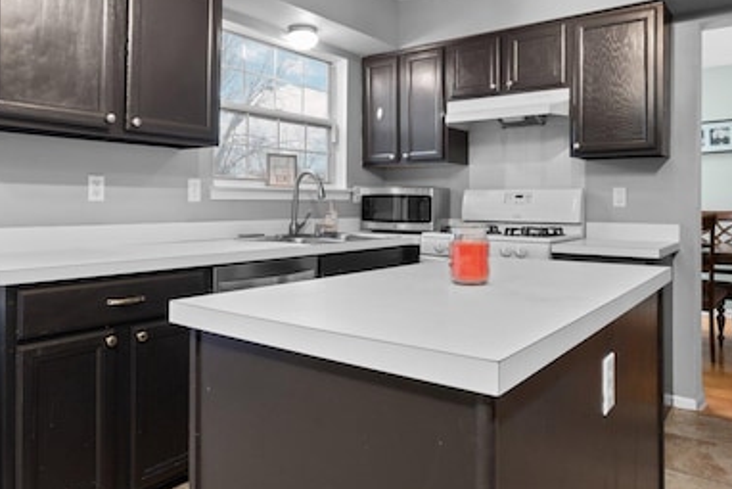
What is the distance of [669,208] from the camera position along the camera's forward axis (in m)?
3.26

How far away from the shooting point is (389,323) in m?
0.95

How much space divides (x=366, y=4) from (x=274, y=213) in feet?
5.03

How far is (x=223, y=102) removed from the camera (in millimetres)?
3338

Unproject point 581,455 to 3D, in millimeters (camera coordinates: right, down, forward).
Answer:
(407, 394, 1114)

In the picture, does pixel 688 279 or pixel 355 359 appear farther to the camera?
pixel 688 279

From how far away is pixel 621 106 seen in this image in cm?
311

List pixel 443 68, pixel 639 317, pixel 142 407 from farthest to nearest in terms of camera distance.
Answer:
pixel 443 68, pixel 142 407, pixel 639 317

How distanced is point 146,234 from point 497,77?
2.29 metres

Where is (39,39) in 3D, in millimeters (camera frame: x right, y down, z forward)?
(-1217, -767, 2094)

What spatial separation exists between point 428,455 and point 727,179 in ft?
20.0

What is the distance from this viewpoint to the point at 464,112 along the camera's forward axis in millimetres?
3658

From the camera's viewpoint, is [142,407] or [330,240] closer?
[142,407]

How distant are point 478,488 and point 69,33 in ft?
7.27

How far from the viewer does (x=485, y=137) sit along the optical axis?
3989 millimetres

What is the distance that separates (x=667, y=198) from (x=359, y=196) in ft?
6.55

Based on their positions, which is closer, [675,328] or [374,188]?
[675,328]

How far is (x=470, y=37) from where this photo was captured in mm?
3688

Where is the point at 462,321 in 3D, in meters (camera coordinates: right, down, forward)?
(0.16, 0.12, 0.96)

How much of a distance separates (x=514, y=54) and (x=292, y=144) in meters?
1.54

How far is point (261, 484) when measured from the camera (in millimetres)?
1088

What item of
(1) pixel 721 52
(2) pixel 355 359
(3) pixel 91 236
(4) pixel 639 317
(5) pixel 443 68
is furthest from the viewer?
(1) pixel 721 52

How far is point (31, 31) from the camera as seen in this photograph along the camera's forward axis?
2070 millimetres
